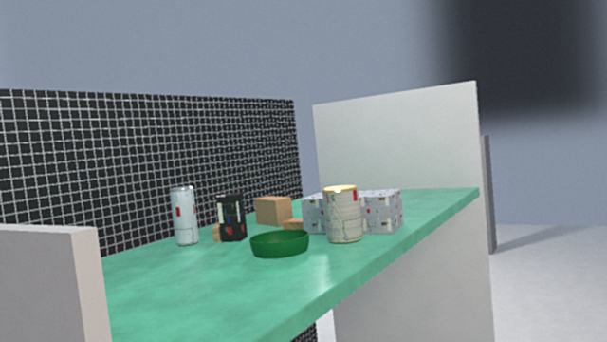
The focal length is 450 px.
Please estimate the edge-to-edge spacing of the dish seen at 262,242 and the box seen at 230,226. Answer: 10.3 centimetres
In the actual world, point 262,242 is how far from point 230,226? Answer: 12.5 centimetres
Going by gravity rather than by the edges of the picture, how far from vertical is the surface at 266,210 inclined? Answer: 0 degrees
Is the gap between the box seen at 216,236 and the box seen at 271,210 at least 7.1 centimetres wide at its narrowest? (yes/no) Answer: yes
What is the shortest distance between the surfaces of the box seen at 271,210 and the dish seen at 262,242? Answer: 20.1 centimetres
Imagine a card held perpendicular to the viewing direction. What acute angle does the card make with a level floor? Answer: 86 degrees
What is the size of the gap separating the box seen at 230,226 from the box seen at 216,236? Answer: 0.7 centimetres
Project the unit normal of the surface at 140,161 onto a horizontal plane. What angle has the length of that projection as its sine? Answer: 90 degrees
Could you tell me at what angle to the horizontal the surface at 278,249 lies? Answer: 82 degrees
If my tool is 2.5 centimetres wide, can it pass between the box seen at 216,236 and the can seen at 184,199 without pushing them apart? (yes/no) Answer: yes
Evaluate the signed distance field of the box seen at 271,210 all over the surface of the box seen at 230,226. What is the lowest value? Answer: 11.0 centimetres
